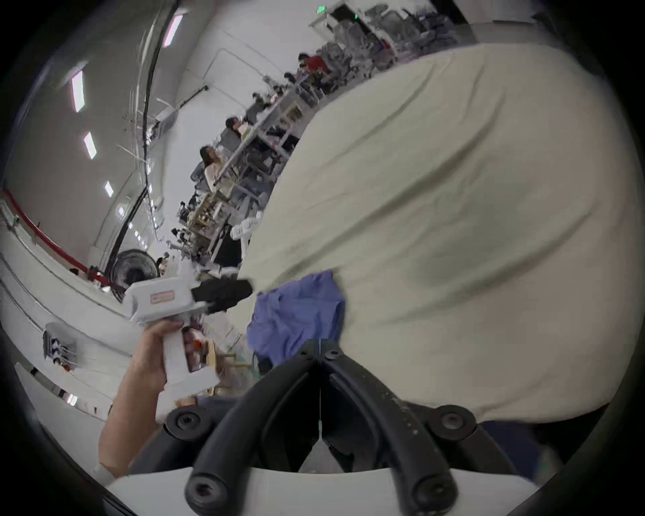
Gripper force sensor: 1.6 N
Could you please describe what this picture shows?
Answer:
A black gripper reaches towards a crumpled blue cloth at the edge of a large cream-coloured surface, with a hand holding a white device on the left and people sitting at desks in the background.
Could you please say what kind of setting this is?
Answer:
A bright indoor workspace with desks
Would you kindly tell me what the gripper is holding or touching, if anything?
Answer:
The gripper's tips are right by a crumpled blue cloth, though it isn't clear whether they are gripping it.
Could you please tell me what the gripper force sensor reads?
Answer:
The gripper force sensor reads 1.6 N.
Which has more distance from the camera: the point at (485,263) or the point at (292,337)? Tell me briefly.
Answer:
The point at (292,337), I'd say.
